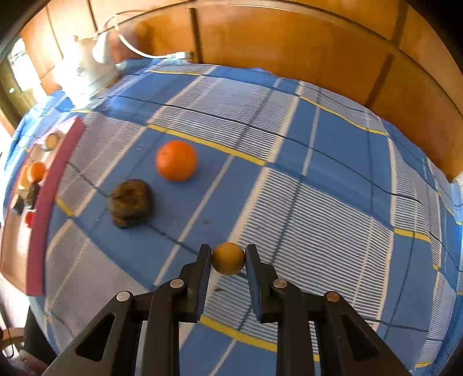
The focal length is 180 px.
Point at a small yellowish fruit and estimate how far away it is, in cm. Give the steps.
Location: (228, 258)
Opposite edges: (228, 241), (228, 275)
Size in the image = 275 - 241 = 34 px
True size ≈ 2.4 cm
Depth = focal length * true size / size in the image = 180 * 2.4 / 34 = 12.7 cm
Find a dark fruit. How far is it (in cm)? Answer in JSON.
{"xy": [130, 202], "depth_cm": 13.9}
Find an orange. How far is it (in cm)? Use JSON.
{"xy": [176, 160], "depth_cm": 14.8}
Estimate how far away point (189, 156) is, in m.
0.15
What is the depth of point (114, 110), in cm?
23.1
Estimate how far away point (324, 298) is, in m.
0.07
